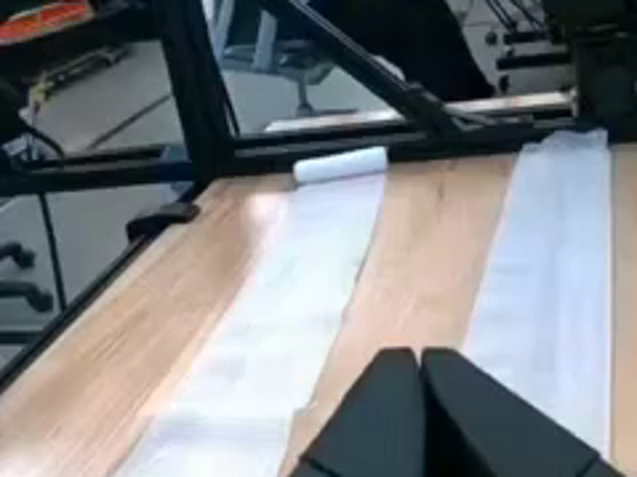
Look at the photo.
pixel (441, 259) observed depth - 55.9 centimetres.
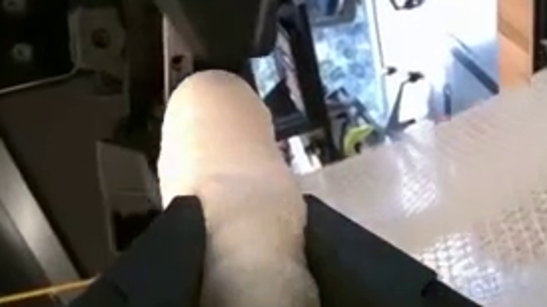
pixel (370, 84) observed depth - 381.0 centimetres.
